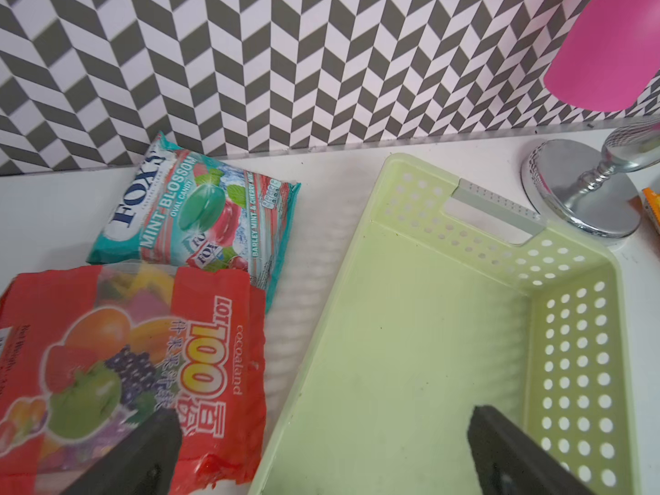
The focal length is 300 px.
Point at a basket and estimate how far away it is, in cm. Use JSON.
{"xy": [461, 319], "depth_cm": 30.3}
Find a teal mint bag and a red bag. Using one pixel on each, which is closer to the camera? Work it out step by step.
Teal mint bag: pixel (200, 213), depth ≈ 29.1 cm
Red bag: pixel (109, 342), depth ≈ 20.0 cm
Compare the depths: 20.0 < 29.1
Answer: red bag
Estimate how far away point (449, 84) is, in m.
0.359
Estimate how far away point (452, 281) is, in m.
0.322
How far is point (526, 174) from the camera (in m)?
0.412
